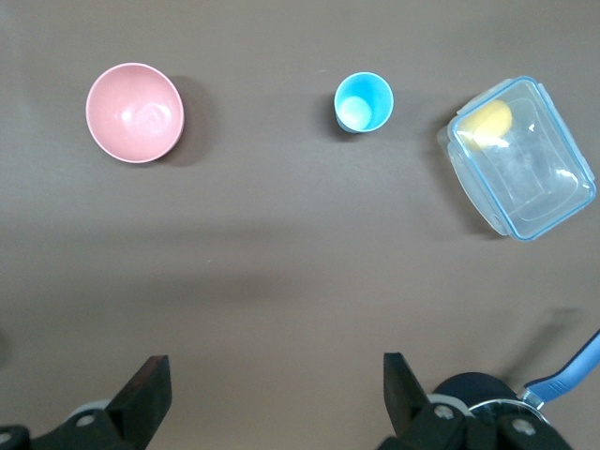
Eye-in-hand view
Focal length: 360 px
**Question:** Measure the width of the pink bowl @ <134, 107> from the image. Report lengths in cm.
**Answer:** 13.5cm

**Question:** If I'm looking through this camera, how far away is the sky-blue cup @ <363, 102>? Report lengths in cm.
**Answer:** 54.5cm

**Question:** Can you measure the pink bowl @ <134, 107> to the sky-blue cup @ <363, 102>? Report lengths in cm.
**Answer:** 34.4cm

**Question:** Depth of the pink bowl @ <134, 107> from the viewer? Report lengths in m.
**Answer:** 0.542m

